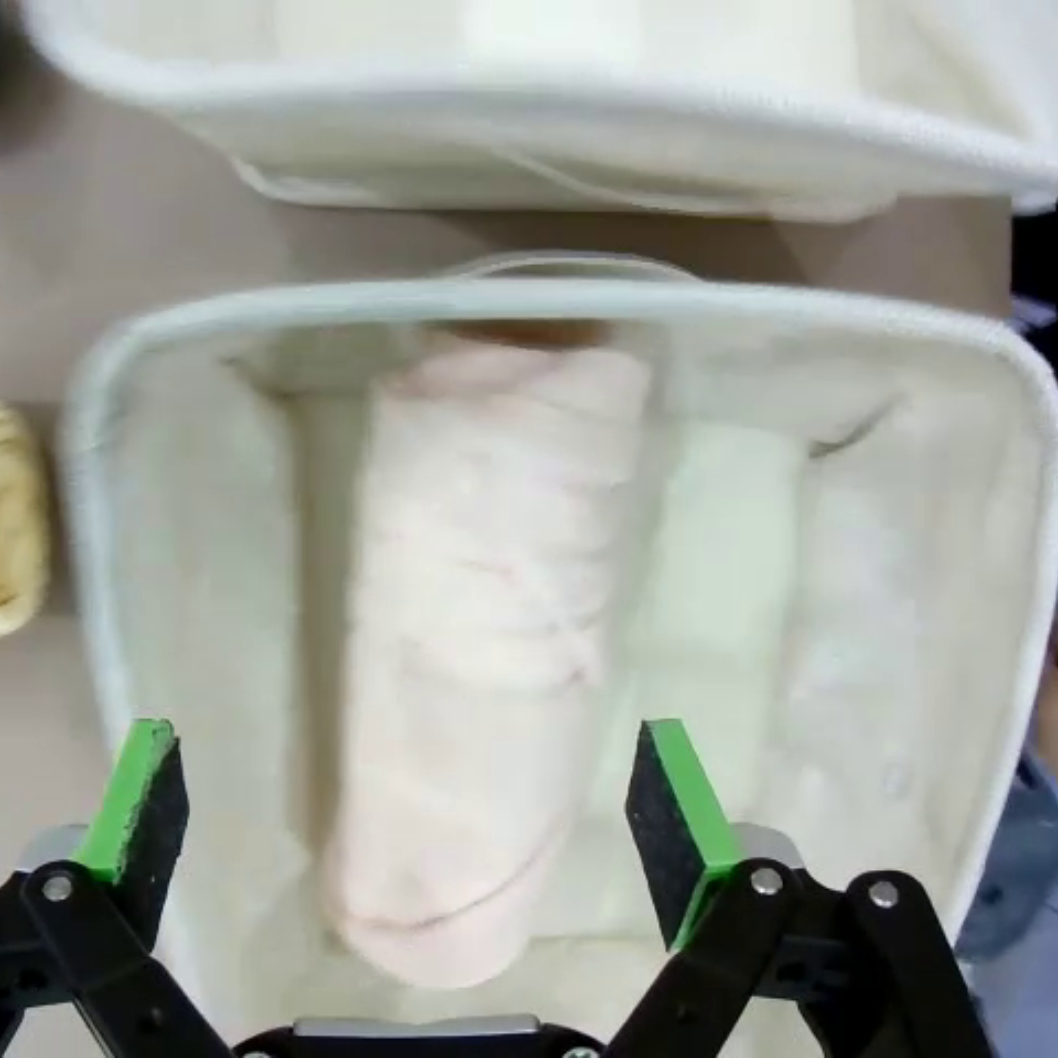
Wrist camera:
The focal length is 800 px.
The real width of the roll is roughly 73 millimetres.
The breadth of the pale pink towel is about 74 millimetres.
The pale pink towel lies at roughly 201 millimetres from the camera.
